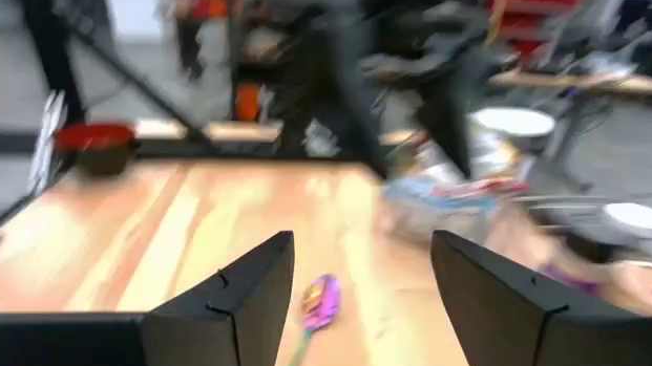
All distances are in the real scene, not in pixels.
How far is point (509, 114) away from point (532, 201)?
1.803 metres

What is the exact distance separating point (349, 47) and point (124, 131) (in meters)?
0.501

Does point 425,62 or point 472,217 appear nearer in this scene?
point 425,62

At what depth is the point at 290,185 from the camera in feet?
1.828

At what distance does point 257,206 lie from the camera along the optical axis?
1.620ft

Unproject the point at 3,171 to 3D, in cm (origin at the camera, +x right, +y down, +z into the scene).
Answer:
(-49.9, -1.8, 53.0)

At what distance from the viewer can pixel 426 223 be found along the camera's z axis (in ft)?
1.343

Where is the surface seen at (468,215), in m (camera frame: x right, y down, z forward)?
(0.161, 0.037, 0.381)

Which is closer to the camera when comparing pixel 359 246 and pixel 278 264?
pixel 278 264

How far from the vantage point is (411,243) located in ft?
1.445

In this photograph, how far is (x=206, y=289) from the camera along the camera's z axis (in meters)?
0.067

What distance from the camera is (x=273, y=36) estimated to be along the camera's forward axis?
17.8 centimetres

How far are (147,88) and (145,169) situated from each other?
0.131 metres

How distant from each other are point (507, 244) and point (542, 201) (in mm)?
61

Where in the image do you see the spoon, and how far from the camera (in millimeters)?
[319, 300], 345 millimeters

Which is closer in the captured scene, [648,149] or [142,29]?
[648,149]

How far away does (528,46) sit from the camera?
432.6cm

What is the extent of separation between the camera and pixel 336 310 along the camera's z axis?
337 millimetres
